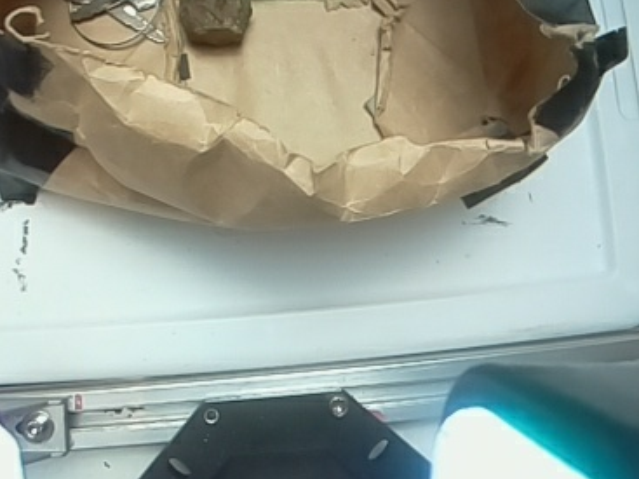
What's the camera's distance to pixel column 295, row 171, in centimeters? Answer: 19.2
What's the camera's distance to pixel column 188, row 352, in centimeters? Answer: 28.3
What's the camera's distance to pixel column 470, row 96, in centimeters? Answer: 31.0
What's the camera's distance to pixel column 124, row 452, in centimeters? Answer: 27.6
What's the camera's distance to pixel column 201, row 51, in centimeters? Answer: 29.0
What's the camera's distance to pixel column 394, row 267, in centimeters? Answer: 30.1
